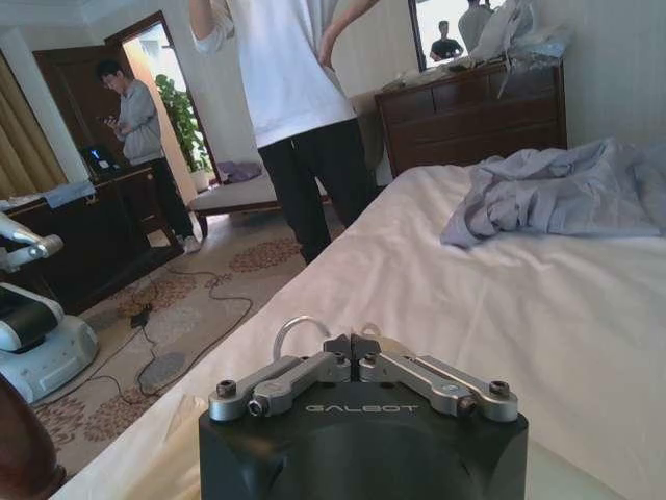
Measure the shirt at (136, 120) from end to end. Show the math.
Actual span ≈ 62.7 cm
Edges: (130, 83), (143, 161)
Span in pixels = √((143 - 130)² + (161 - 83)²) = 79 px
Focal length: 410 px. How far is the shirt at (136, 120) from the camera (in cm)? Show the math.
Distance = focal length × actual span / span in pixels = 410 × 62.7 / 79 = 325.4 cm
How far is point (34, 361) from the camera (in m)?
1.860
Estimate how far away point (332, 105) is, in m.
1.281
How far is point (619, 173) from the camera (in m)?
0.810
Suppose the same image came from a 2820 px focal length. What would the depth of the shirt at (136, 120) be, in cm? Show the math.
Distance = focal length × actual span / span in pixels = 2820 × 62.7 / 79 = 2238.2 cm
